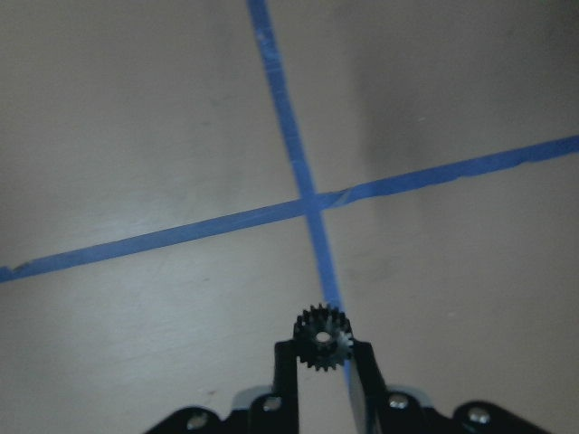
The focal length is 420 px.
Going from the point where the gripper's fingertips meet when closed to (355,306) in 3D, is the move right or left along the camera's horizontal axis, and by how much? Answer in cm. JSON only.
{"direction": "right", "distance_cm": 2.8}

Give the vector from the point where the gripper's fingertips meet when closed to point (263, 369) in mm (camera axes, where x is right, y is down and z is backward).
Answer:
(-30, 41, -113)

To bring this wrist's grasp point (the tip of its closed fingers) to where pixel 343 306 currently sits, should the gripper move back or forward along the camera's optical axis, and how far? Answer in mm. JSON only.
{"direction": "forward", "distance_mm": 101}

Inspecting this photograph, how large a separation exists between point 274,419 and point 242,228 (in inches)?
5.98

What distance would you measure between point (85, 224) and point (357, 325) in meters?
0.177

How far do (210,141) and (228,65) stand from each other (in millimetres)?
42

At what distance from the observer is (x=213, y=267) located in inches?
10.10

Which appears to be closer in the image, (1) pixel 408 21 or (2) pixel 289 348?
(2) pixel 289 348

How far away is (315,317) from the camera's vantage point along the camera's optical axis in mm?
157

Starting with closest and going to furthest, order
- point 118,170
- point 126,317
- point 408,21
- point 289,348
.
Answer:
point 289,348 → point 408,21 → point 118,170 → point 126,317

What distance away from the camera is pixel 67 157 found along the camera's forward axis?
24.2 centimetres

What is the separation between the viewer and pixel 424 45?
0.223 m

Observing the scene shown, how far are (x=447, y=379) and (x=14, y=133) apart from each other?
0.303 m

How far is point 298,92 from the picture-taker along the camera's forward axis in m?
0.230

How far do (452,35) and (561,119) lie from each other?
77 millimetres

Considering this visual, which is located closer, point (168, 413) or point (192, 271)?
point (192, 271)

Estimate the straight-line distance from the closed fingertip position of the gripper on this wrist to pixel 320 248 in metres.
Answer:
0.100

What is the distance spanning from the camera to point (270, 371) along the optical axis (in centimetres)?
27.4

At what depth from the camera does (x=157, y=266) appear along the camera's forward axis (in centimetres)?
25.7

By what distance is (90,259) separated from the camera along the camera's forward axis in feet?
0.842

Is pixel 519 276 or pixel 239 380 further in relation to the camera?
pixel 239 380

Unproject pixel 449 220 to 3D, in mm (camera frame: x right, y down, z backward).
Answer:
(92, 2, -246)

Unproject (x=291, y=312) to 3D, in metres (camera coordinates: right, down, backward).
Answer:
(0.000, 0.060, -0.263)

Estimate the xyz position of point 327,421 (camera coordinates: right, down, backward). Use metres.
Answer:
(0.025, 0.138, -0.283)

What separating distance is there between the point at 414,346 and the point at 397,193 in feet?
0.331

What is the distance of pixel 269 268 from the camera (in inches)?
10.07

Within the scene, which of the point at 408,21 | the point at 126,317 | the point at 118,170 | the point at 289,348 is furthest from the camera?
the point at 126,317
